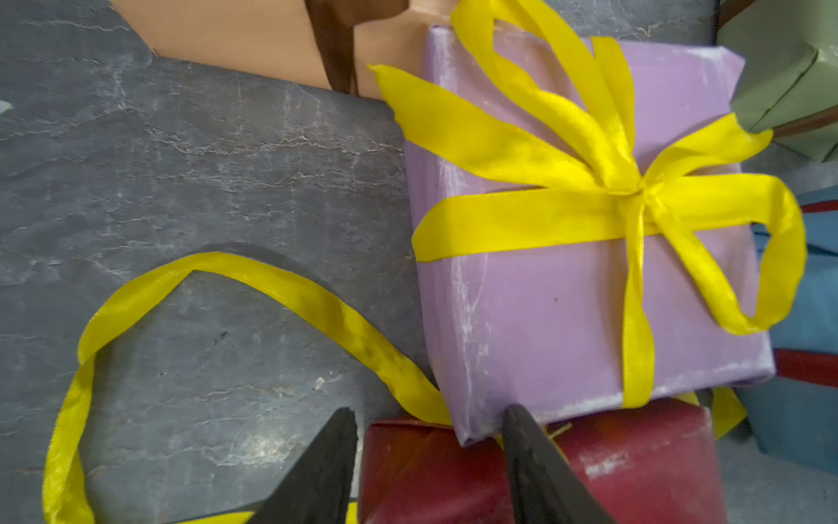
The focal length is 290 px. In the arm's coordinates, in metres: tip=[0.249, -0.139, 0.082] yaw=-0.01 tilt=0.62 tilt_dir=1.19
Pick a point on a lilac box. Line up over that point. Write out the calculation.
Lilac box: pixel (522, 313)
Spot straight below the gripper: (392, 373)
Gap right in the image ≈ 0.032 m
Gap up in the image ≈ 0.033 m
Image right, in the arm's axes = (cos(yaw), sin(yaw)) = (cos(-0.01), sin(-0.01)) = (1.000, -0.010)
Image up, in the arm's axes = (-sin(yaw), cos(yaw)) = (0.010, 1.000)
Move = gap right · image right + gap up · image up = 0.032 · (1.000, -0.010) + 0.033 · (0.010, 1.000) = (0.032, 0.033) m
Target = tip + move = (0.249, -0.139) + (0.032, 0.033) = (0.281, -0.106) m
Length of the move = √(0.032² + 0.033²) = 0.046 m
Lined up to begin with (within 0.02 m)? 0.046 ≥ 0.02, so no
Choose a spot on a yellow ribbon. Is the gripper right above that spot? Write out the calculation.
Yellow ribbon: pixel (595, 201)
Spot straight below the gripper: (392, 373)
Gap right in the image ≈ 0.058 m
Gap up in the image ≈ 0.069 m
Image right, in the arm's axes = (cos(yaw), sin(yaw)) = (cos(-0.01), sin(-0.01)) = (1.000, -0.010)
Image up, in the arm's axes = (-sin(yaw), cos(yaw)) = (0.010, 1.000)
Move = gap right · image right + gap up · image up = 0.058 · (1.000, -0.010) + 0.069 · (0.010, 1.000) = (0.059, 0.068) m
Target = tip + move = (0.249, -0.139) + (0.059, 0.068) = (0.308, -0.071) m
Length of the move = √(0.059² + 0.068²) = 0.090 m
Lined up (within 0.02 m)? 0.090 ≥ 0.02, so no
